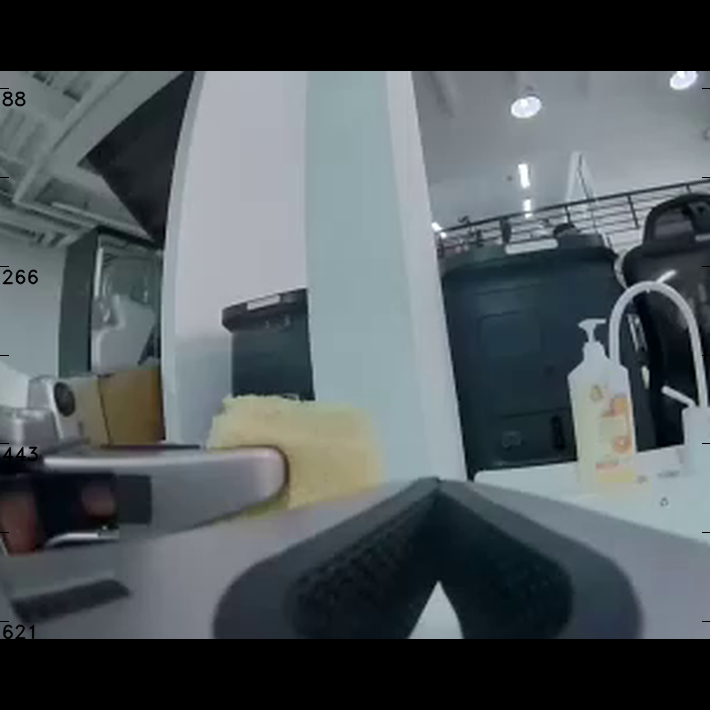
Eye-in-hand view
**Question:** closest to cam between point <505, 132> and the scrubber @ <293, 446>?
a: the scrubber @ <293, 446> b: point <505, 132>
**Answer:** a

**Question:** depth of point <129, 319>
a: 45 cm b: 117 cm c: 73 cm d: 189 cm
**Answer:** d

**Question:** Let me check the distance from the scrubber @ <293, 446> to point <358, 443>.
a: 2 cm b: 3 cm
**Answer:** b

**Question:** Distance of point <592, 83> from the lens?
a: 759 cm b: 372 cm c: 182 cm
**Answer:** b

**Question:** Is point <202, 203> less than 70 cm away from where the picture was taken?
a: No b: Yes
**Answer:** a

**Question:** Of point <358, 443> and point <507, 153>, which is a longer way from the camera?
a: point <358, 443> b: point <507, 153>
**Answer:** b

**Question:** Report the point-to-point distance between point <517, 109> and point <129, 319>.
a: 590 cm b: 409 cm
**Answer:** a

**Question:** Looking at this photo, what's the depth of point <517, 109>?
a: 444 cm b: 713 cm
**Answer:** a

